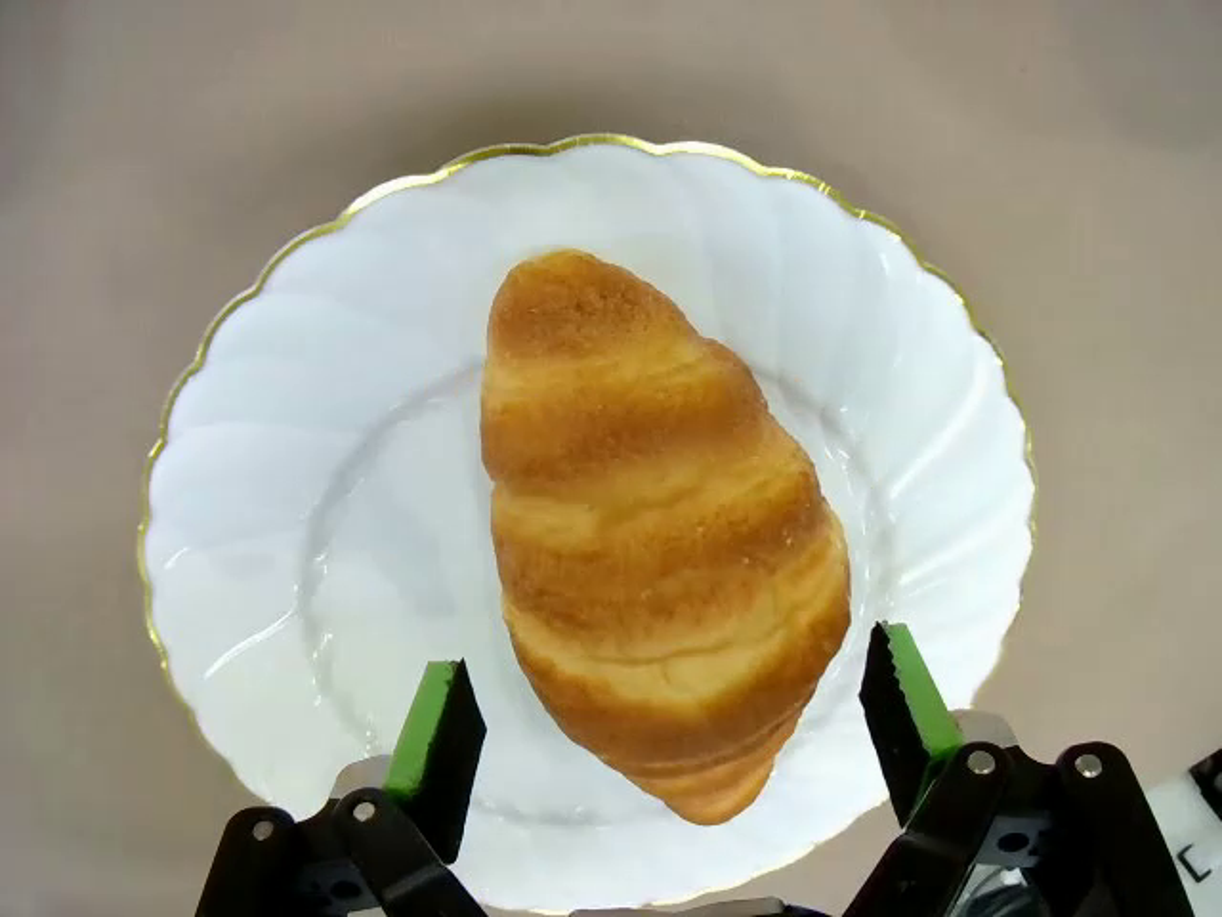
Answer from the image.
### How far off is the bread @ [650, 554] from whoever took this picture, in m?
Approximately 0.110 metres

### For a two-finger grasp, how wide is the bread @ [650, 554], in m?
Approximately 0.064 metres

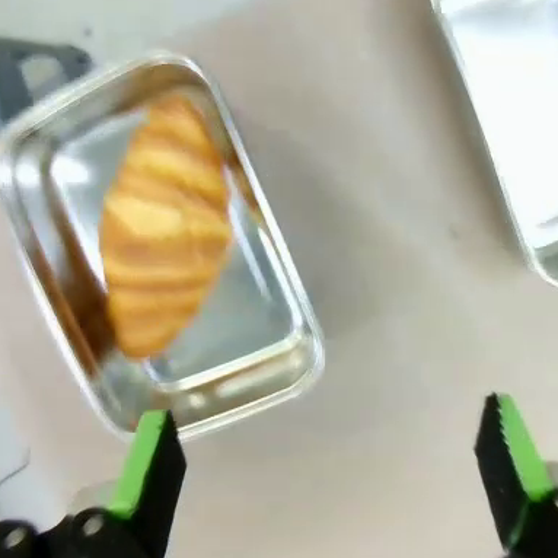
### How far off is the container @ [293, 302] from whoever took this picture, in m?
Approximately 0.308 metres

